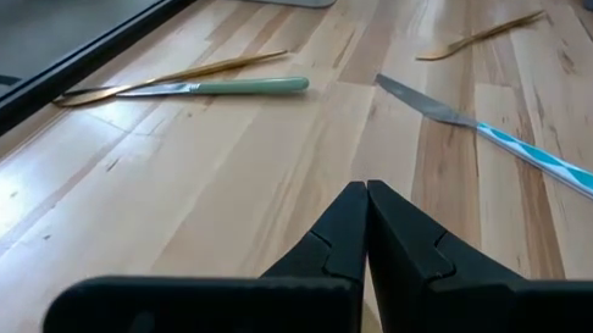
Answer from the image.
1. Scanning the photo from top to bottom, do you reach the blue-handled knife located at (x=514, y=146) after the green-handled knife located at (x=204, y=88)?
Yes
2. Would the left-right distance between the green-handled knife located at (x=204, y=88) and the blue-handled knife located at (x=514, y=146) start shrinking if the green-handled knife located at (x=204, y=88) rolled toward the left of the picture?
No
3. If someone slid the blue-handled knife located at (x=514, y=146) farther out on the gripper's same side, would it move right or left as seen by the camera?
Right
